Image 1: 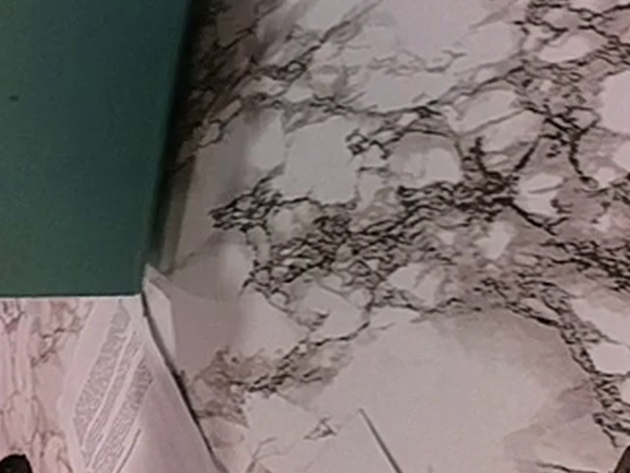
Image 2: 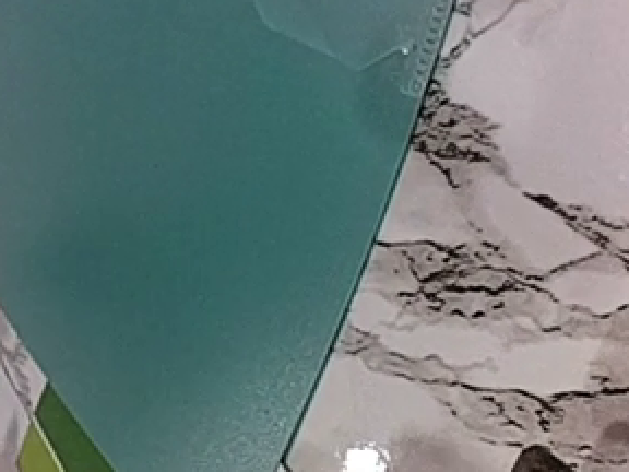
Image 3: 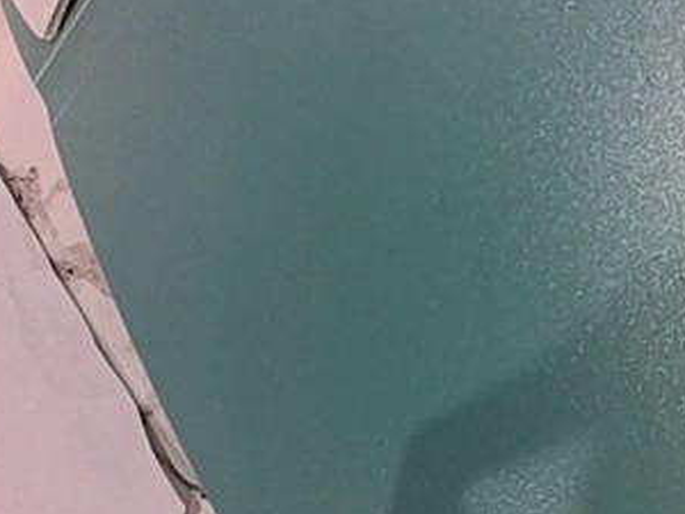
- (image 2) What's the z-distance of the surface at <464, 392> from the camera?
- 14 cm
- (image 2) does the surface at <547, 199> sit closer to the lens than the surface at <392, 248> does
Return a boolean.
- True
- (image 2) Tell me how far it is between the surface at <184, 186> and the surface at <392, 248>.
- 7 cm
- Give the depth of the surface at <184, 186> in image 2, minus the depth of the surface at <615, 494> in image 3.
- 8 cm
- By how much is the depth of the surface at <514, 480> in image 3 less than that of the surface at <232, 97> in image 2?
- 5 cm
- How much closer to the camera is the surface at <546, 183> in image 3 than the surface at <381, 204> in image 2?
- 3 cm
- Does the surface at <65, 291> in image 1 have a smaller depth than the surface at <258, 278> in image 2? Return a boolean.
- False
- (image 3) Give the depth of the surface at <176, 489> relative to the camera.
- 16 cm
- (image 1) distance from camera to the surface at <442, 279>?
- 25 cm
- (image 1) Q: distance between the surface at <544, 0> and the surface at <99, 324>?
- 42 cm
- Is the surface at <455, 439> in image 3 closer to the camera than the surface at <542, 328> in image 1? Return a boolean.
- True
